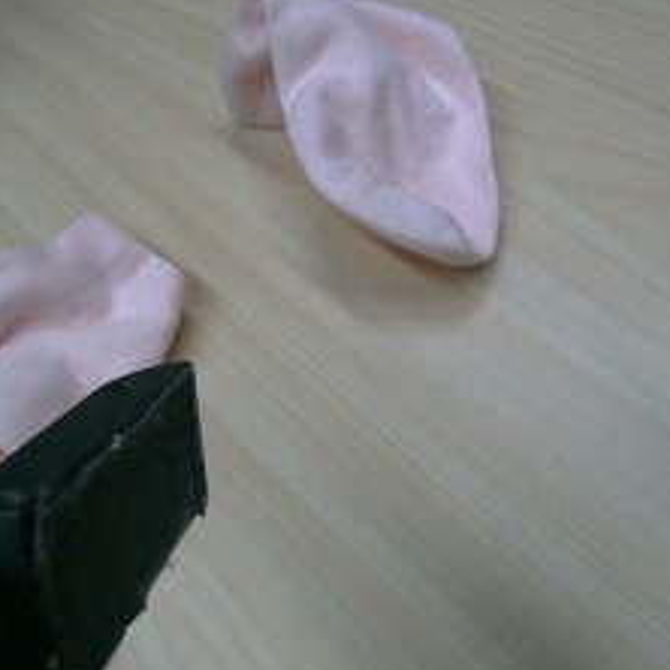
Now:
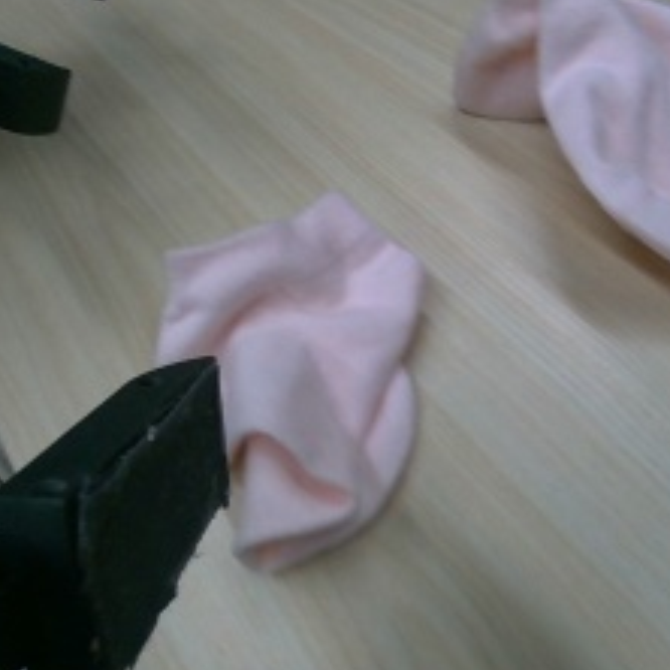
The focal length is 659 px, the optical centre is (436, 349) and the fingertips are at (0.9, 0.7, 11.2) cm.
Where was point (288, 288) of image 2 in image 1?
[48, 308]
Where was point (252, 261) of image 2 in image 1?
out of view
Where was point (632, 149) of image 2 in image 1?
[372, 144]
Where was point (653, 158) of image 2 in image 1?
[398, 151]
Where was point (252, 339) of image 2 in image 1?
[4, 360]
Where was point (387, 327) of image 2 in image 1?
[145, 334]
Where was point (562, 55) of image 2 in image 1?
[297, 64]
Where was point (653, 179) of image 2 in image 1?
[399, 170]
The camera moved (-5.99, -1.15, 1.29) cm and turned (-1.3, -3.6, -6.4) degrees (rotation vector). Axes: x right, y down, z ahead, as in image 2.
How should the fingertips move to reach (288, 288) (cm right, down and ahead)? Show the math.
In image 1: (48, 308)
Lens distortion: small
Without the rotation = (48, 308) rotated by (1.3, 3.6, 6.4) degrees = (108, 255)
Disparity in x = 108 − 288 = -180 px
Pixels from centre = 108 − 436 = -328 px
Depth = (focal length × move right − pixels from centre × move ahead) ÷ disparity = (659 × (-5.99) − (-328) × 1.29) ÷ (-180) = (-3947.41 − (-423.12)) ÷ (-180) = -3524.29 ÷ (-180) = 19.6 cm
Right of the camera = (x − centre x) × depth ÷ focal length = (288 − 436) × 19.6 ÷ 659 = -4.4 cm
Down from the camera = (y − centre y) × depth ÷ focal length = (288 − 349) × 19.6 ÷ 659 = -1.8 cm
From the fingertips = (right, down, depth) − fingertips = (-4.4, -1.8, 19.6) − (0.9, 0.7, 11.2) = (-5.3, -2.5, 8.4) cm
Would closing now pinch that exact spot? no
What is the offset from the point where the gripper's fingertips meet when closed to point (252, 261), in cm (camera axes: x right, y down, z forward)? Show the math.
In image 1: out of view, so can't triangulate
Depth ≈ 18.3 cm
Right of the camera = (x − centre x) × depth ÷ focal length = (252 − 436) × 18.3 ÷ 659 = -5.1 cm
Down from the camera = (y − centre y) × depth ÷ focal length = (261 − 349) × 18.3 ÷ 659 = -2.4 cm
From the fingertips = (right, down, depth) − fingertips = (-5.1, -2.4, 18.3) − (0.9, 0.7, 11.2) = (-6.0, -3.1, 7.1) cm
Would closing now pinch that exact spot? no
